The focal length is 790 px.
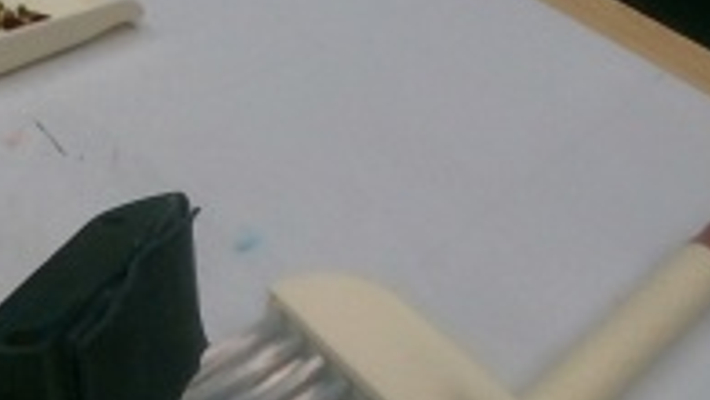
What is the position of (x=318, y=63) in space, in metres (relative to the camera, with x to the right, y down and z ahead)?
(-0.016, -0.063, 0.372)

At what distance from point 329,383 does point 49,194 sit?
0.126 meters

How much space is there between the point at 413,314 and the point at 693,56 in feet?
1.140

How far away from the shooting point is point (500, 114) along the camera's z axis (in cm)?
36.9

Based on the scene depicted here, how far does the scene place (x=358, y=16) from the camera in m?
0.411

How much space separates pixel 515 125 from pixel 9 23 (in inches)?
8.73

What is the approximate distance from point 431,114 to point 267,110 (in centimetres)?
7.4

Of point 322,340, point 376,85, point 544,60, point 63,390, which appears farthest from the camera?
point 544,60

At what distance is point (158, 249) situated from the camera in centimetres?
8.8

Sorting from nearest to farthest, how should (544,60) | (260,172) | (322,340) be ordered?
(322,340) → (260,172) → (544,60)

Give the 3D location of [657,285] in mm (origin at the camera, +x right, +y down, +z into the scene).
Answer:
(106, 30, 270)

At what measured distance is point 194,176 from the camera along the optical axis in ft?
0.981

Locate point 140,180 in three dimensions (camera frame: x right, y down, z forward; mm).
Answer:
(-77, -7, 293)

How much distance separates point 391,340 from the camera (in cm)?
22.8

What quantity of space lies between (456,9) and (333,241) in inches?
8.00

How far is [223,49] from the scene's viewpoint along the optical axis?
14.37 inches

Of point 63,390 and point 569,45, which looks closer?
point 63,390

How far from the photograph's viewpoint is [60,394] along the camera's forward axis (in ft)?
0.224

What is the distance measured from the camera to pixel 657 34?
50.7cm

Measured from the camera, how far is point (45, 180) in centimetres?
28.4

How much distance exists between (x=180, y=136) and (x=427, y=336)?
0.455 ft

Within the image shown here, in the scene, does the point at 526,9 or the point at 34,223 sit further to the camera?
the point at 526,9

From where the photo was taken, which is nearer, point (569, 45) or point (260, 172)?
point (260, 172)
